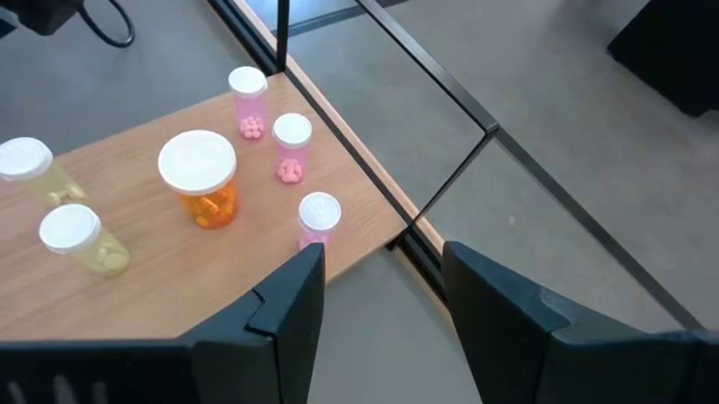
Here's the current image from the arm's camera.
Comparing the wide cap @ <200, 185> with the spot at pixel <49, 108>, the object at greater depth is the spot at pixel <49, 108>.
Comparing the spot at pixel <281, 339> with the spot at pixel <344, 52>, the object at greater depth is the spot at pixel <344, 52>.
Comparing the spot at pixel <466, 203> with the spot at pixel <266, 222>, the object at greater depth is the spot at pixel <466, 203>.
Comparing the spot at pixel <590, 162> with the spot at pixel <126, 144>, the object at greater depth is the spot at pixel <590, 162>.
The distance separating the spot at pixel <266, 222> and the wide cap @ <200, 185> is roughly 0.07 m.
